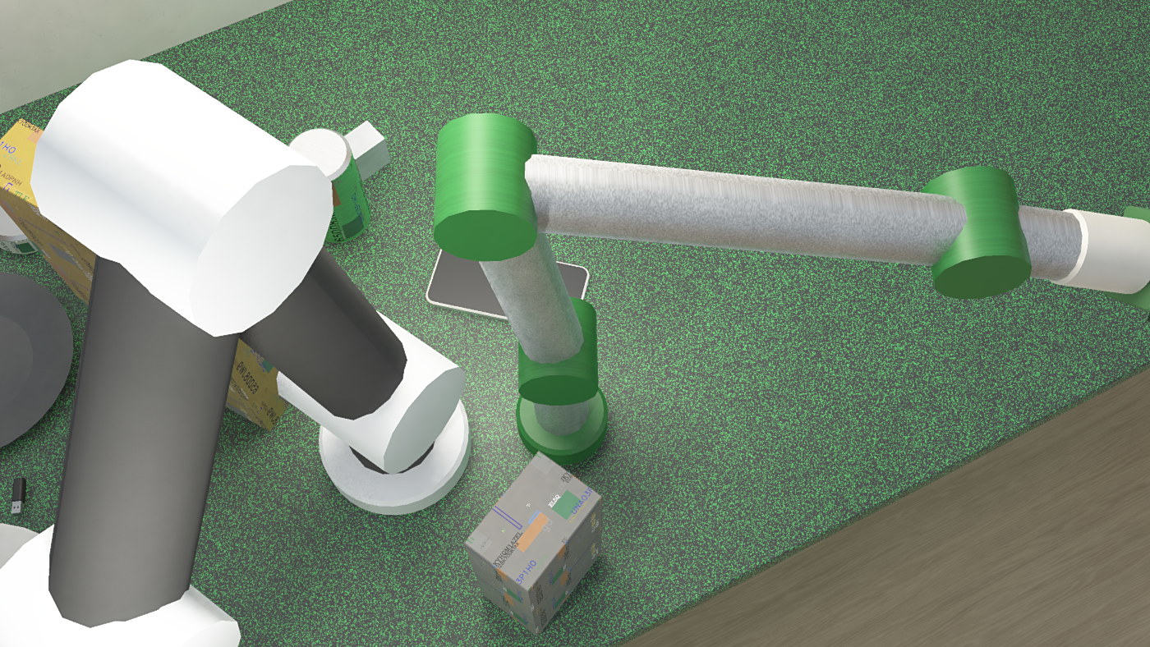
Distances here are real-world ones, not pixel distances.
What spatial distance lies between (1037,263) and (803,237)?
0.593 ft

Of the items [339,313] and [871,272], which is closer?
[339,313]

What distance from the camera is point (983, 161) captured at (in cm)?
129.5

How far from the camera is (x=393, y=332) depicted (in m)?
1.004

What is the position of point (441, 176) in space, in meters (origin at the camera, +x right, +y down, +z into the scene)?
(-0.086, -0.094, 0.767)

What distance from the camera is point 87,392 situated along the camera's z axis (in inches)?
26.17

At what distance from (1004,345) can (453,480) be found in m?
0.565

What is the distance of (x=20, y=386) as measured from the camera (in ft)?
3.906

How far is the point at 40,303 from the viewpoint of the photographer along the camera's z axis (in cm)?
122.1

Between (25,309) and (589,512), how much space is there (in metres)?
0.655

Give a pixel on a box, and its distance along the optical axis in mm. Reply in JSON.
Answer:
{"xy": [536, 543], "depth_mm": 940}

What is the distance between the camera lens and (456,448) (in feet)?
3.682

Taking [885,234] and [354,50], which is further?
[354,50]

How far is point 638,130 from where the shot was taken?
1.319 m

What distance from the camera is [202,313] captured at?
62.7cm

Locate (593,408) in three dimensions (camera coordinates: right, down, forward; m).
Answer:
(0.018, 0.081, 1.138)

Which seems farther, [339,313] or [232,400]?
[232,400]

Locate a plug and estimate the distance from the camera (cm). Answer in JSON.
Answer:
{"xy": [18, 495], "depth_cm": 113.4}

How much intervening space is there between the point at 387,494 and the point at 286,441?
132 millimetres
